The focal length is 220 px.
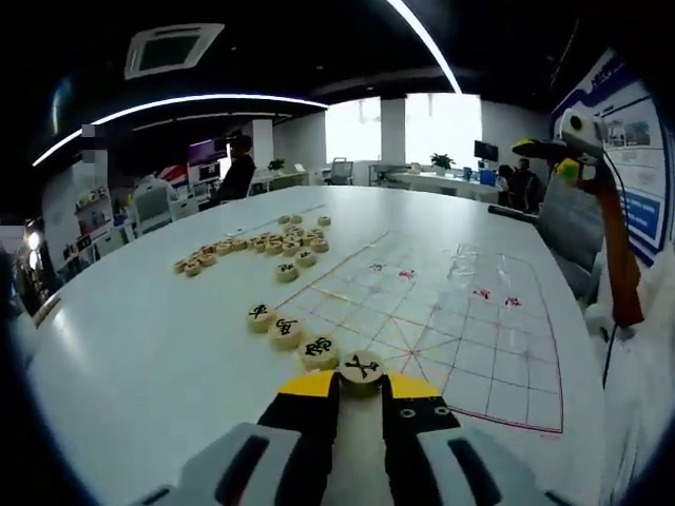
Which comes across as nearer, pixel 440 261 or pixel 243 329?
pixel 243 329

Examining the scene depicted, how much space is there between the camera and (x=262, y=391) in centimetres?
11.8

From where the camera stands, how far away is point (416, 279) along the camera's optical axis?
0.24 m

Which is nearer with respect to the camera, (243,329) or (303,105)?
(243,329)

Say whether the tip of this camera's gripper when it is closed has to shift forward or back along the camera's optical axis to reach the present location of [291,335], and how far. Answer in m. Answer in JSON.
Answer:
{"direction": "forward", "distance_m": 0.026}

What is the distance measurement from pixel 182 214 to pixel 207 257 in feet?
9.04

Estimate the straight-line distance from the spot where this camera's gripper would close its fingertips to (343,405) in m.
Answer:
0.03

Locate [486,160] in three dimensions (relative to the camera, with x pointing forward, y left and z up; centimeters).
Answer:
(356.5, -277.0, 231.6)

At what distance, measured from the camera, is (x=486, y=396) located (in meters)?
0.10

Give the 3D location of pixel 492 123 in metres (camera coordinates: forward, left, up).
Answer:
(3.154, -2.885, 3.087)

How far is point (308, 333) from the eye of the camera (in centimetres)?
16.8

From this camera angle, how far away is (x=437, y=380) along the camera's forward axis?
12.3cm

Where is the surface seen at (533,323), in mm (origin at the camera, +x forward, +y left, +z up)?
(156, -171, -48)

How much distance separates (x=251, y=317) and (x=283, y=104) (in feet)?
21.35

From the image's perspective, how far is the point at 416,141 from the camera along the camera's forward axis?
4.24 m

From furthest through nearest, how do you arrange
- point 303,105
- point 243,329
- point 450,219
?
point 303,105 > point 450,219 > point 243,329

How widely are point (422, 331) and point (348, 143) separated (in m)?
5.91

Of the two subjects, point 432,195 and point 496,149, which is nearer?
point 432,195

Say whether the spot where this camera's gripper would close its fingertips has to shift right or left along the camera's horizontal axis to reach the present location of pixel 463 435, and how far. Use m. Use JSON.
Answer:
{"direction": "right", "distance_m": 0.040}

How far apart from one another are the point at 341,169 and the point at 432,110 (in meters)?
2.53

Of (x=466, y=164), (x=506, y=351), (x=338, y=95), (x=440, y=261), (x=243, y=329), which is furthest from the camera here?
(x=338, y=95)

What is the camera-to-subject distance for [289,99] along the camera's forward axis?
3992mm

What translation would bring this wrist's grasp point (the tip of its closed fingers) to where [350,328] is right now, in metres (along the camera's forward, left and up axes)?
(0.049, -0.001, 0.006)

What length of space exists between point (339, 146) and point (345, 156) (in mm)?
368

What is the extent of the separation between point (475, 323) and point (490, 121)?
5.15 metres

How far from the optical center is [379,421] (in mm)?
101

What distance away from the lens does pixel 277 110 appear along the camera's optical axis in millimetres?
4754
